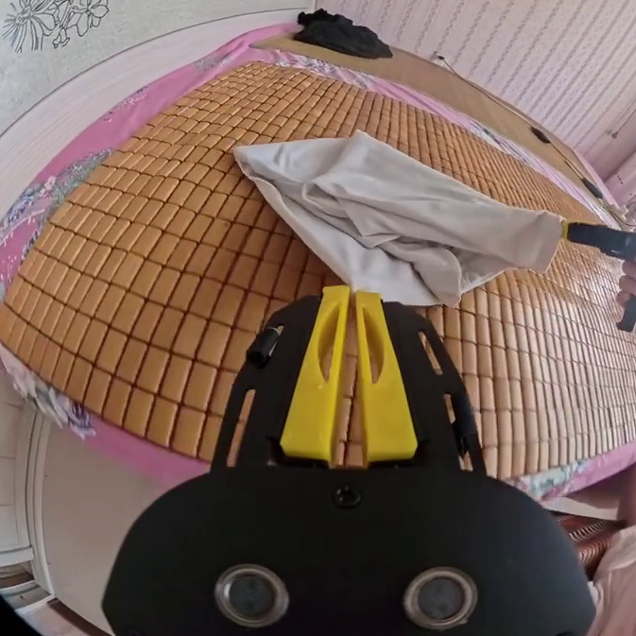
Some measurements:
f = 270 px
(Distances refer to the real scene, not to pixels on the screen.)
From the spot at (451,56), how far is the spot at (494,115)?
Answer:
Roughly 0.735 meters
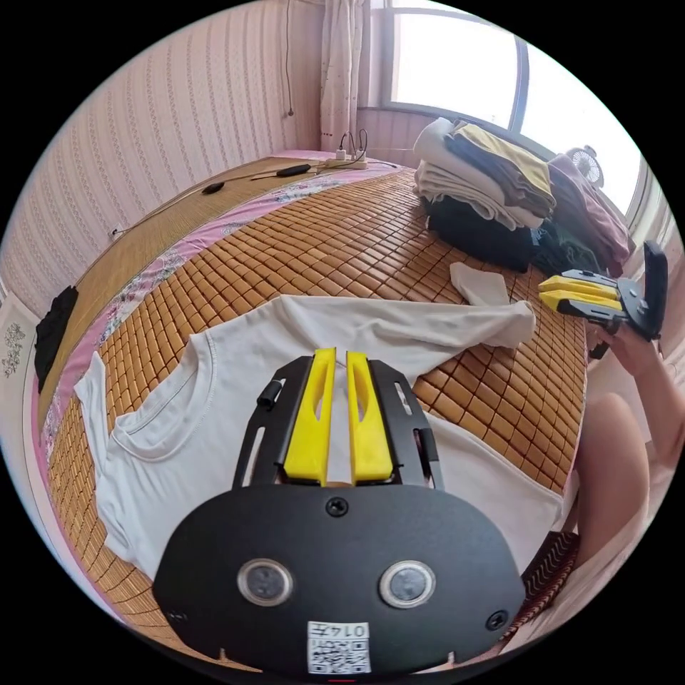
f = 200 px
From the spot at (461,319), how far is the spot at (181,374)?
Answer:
Roughly 0.423 meters
